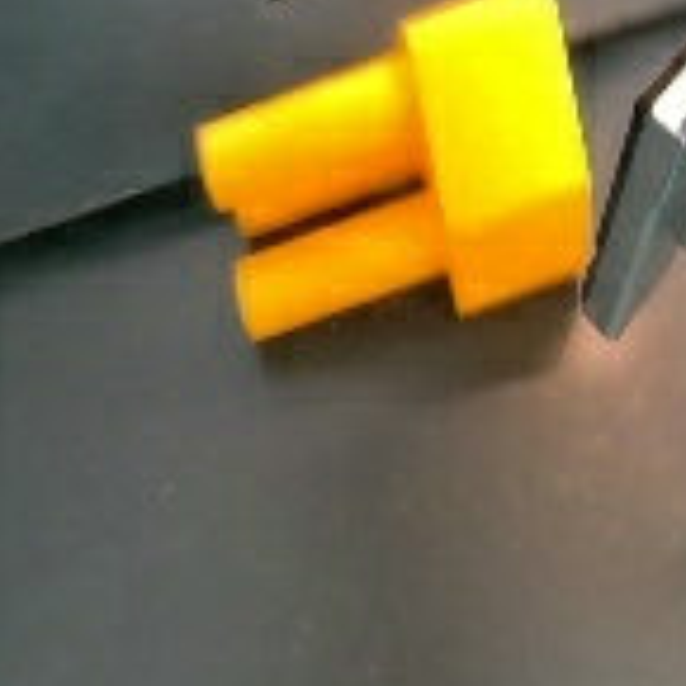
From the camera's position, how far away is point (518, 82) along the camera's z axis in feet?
0.617

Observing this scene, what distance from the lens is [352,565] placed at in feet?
0.632

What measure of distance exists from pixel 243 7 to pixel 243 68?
15 mm

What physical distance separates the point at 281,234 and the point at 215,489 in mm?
66

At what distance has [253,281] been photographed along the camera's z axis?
21.3cm

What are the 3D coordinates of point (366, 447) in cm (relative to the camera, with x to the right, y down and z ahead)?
(0.7, 2.1, 20.7)

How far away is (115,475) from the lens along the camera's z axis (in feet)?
0.696

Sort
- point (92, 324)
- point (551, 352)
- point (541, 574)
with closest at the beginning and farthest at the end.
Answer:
point (541, 574)
point (551, 352)
point (92, 324)

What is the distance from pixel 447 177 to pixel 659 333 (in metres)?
0.074

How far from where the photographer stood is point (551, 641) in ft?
0.584

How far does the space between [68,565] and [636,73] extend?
0.220 metres

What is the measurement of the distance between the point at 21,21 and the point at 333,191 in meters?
0.112

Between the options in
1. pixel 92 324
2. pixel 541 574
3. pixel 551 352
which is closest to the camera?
pixel 541 574

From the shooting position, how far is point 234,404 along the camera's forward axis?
218mm

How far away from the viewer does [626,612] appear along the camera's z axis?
0.586ft

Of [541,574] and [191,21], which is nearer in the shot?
[541,574]

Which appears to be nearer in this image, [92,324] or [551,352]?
[551,352]

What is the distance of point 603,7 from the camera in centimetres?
25.4

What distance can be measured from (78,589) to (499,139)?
140 mm

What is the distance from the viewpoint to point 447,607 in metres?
0.185

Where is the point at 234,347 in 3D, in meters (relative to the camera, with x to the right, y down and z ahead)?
(-0.032, 0.001, 0.227)

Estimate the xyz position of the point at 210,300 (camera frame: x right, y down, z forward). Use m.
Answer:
(-0.041, -0.010, 0.236)

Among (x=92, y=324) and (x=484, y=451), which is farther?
(x=92, y=324)
